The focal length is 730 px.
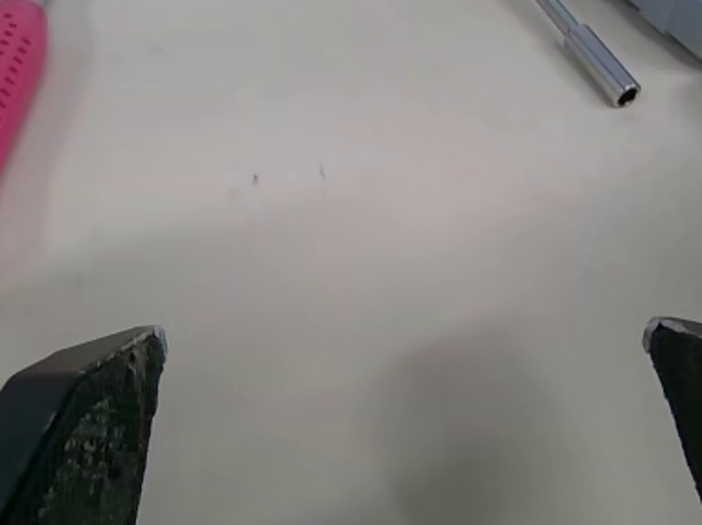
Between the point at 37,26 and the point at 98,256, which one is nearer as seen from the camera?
the point at 98,256

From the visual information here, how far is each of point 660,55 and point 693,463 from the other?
183 mm

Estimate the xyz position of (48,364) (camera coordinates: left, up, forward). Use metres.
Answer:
(0.032, -0.011, 0.076)

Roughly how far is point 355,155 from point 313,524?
0.329 ft

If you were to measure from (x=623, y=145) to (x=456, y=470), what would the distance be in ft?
0.381

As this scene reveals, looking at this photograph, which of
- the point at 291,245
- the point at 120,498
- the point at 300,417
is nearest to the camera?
the point at 120,498

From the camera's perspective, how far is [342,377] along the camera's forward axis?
14.5 centimetres

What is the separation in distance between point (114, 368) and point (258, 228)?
91mm

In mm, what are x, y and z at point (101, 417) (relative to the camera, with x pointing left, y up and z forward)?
(26, -17, 76)

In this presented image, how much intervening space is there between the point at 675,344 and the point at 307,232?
9.4 centimetres

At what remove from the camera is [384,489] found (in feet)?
0.428

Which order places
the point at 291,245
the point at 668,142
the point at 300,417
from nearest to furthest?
the point at 300,417
the point at 291,245
the point at 668,142

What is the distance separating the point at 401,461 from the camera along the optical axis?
0.440 ft

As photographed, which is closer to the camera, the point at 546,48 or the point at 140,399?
the point at 140,399

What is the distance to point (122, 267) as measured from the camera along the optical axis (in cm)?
15.9

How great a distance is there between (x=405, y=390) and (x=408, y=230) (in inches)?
1.80

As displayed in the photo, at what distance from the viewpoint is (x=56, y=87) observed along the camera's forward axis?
7.68 inches

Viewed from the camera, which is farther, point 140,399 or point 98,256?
point 98,256

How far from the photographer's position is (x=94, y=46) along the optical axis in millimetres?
209

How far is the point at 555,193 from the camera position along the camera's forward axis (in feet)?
0.619

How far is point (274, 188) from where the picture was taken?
0.180 metres

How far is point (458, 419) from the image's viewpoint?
14.1 centimetres

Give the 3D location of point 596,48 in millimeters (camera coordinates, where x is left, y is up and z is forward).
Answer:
(-76, 66, 225)
